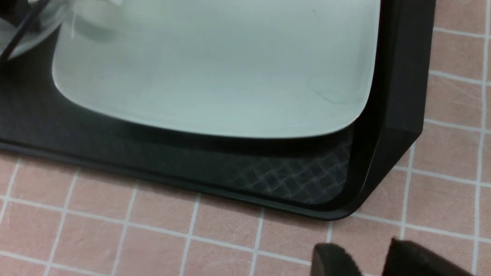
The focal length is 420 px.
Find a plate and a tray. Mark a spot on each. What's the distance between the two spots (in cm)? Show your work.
Plate: pixel (233, 63), depth ≈ 33.9 cm
Tray: pixel (311, 178), depth ≈ 31.4 cm
Gap across the image ≈ 10.8 cm
Depth gap = 33.9 − 31.4 = 2.5 cm
Distance = √(gap across the image² + depth gap²) = √(10.8² + 2.5²) = 11.1 cm
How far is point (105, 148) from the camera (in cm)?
33.2
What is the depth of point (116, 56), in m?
0.347
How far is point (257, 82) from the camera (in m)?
0.334
